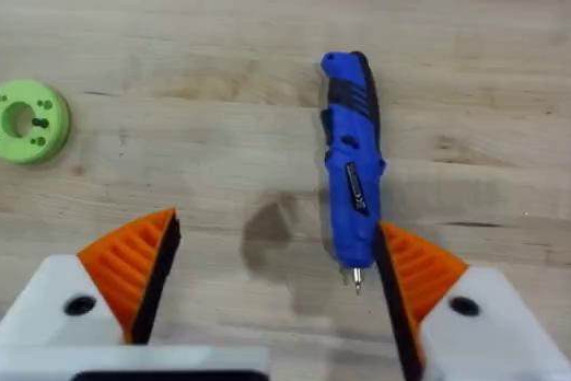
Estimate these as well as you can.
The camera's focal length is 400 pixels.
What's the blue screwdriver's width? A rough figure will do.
5cm or so.
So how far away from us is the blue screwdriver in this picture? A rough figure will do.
36cm, roughly.
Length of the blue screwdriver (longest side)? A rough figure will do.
Around 20cm long.
